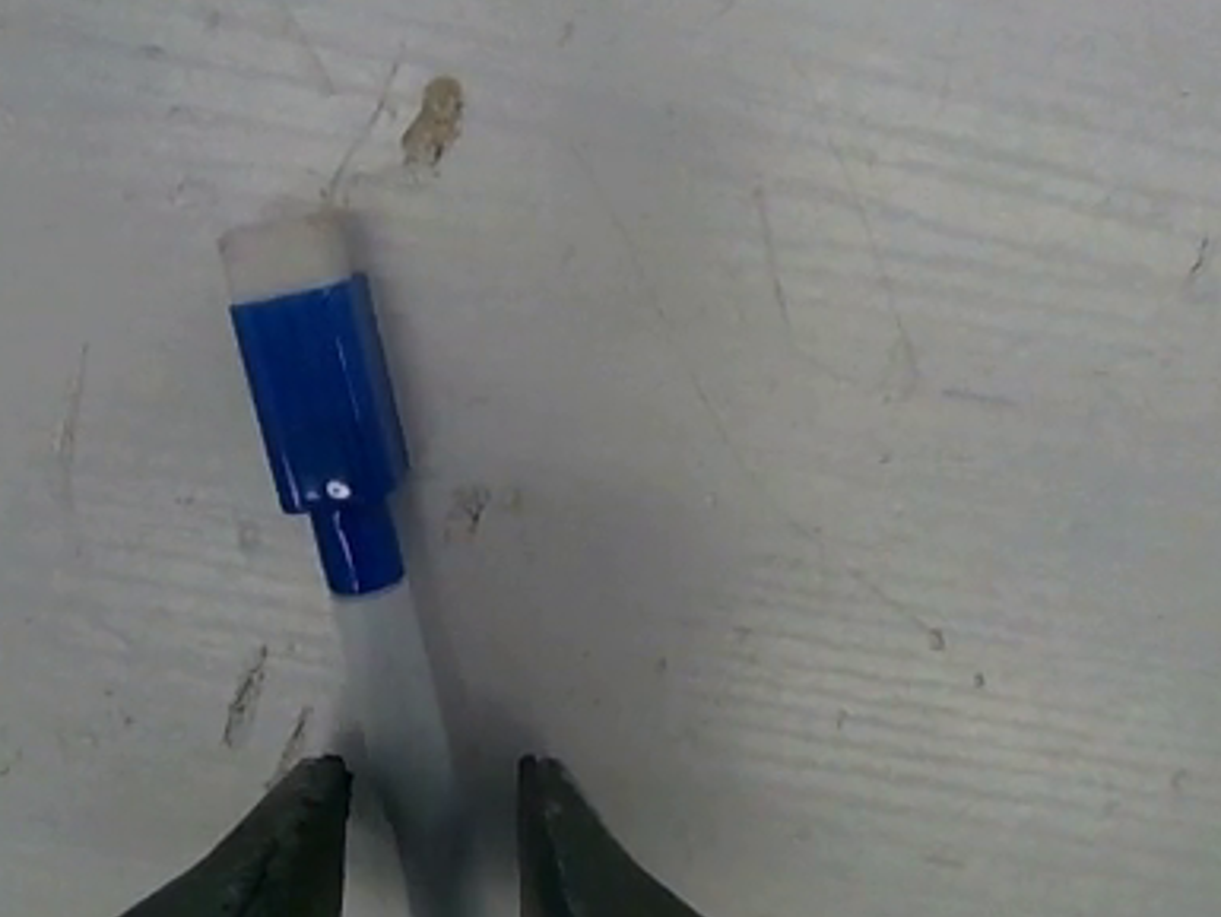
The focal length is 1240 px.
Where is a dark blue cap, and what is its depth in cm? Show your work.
Pixel: (312, 353)
Edge pixels: (298, 293), (372, 591)
Apparent size = √((372 − 298)² + (591 − 293)²) = 307 px
Actual size ≈ 3.3 cm
Distance from the camera = focal length × actual size / apparent size = 1240 × 3.3 / 307 = 13.3 cm
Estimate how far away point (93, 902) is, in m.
0.162
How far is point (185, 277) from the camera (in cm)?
13.6
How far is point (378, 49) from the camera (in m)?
0.126
